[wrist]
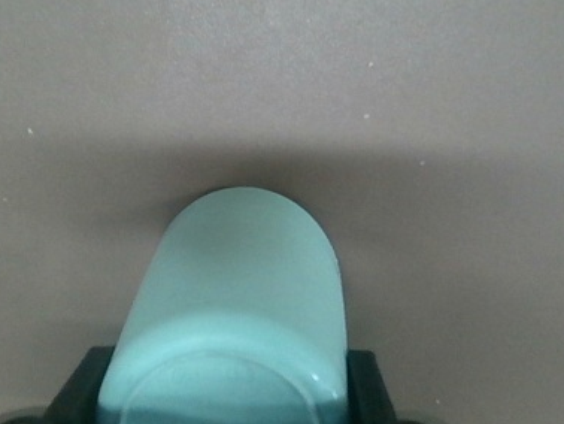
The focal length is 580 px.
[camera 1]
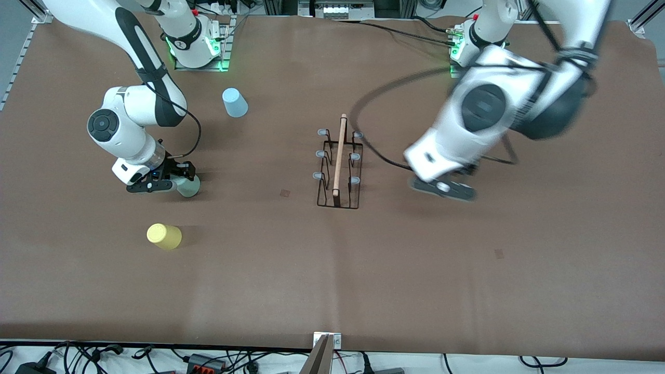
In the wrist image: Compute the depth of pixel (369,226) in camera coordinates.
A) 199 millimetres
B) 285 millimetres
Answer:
A
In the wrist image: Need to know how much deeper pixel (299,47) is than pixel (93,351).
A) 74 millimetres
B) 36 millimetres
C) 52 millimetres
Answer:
B
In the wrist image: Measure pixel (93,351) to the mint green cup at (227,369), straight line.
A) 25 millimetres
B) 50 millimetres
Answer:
B
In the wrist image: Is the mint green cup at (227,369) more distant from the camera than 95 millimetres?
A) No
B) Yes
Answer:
B
